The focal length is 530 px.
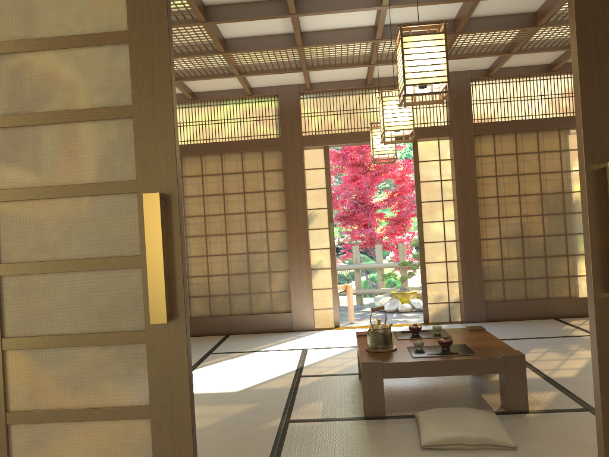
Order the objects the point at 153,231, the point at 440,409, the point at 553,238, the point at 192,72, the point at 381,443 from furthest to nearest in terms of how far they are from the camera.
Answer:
the point at 553,238
the point at 192,72
the point at 440,409
the point at 381,443
the point at 153,231

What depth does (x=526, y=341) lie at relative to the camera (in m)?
5.11

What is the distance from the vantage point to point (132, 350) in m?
1.27

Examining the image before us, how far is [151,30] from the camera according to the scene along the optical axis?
49.5 inches

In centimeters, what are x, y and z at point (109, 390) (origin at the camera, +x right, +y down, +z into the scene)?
(-47, 39, 127)

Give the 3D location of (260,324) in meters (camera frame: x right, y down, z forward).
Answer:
(-0.54, 1.17, 6.45)

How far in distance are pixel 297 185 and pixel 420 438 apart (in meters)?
3.98

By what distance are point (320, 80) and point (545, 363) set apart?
3.94 metres

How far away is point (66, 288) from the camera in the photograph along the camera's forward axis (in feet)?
4.19

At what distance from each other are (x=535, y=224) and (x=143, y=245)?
5.94m

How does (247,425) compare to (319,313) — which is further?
(319,313)

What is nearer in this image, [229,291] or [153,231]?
[153,231]

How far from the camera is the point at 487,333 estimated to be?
396 centimetres

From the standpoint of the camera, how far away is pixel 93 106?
50.2 inches

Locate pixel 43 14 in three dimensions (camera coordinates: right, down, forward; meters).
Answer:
(-0.64, -0.52, 1.29)

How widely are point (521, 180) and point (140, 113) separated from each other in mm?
5881

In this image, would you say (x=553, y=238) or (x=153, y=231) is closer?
(x=153, y=231)

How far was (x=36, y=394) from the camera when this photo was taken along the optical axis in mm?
1280

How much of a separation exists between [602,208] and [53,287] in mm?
1298

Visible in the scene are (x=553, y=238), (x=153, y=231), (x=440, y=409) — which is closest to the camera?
(x=153, y=231)

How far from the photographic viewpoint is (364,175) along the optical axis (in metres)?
9.12

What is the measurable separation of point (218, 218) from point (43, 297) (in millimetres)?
5291

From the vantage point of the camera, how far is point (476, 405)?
3.39m
